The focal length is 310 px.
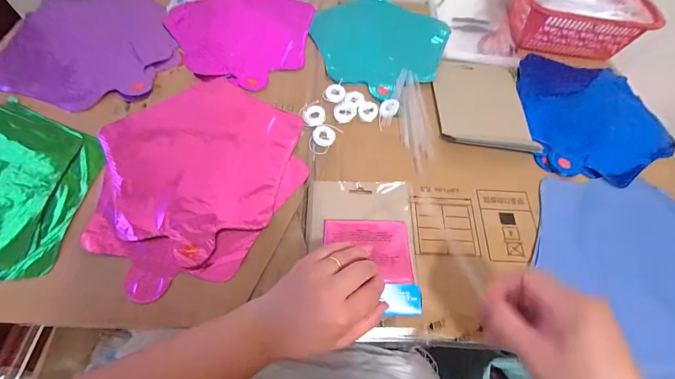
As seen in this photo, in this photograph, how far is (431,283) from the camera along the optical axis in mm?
334

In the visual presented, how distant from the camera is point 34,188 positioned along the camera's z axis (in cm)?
35.1

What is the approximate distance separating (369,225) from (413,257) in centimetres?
5.9

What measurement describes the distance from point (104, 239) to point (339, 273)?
0.253m

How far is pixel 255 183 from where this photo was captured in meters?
0.372

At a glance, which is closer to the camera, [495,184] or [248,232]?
[248,232]

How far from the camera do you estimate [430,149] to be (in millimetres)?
407

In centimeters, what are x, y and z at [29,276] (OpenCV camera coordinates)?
(-30.9, 8.8, 31.0)

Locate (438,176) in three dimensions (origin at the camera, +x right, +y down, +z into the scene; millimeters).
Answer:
(128, -17, 392)

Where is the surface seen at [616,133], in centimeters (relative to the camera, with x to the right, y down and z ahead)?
(41.4, -8.3, 46.0)

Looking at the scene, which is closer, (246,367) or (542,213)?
(246,367)

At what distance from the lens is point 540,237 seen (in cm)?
36.0

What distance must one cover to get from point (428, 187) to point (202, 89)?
13.47 inches

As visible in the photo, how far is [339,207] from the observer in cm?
36.2

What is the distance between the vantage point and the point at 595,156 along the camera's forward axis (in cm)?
42.2

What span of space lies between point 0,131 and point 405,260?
0.534 m

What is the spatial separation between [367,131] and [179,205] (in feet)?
0.814

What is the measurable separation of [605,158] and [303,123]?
41.6cm

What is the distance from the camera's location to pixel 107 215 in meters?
0.344

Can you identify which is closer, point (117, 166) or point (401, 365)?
point (117, 166)

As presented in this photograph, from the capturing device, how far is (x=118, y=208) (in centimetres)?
34.6

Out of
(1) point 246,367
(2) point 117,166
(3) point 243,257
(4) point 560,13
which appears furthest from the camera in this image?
(4) point 560,13

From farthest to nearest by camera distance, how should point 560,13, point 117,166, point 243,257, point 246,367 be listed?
point 560,13
point 117,166
point 243,257
point 246,367
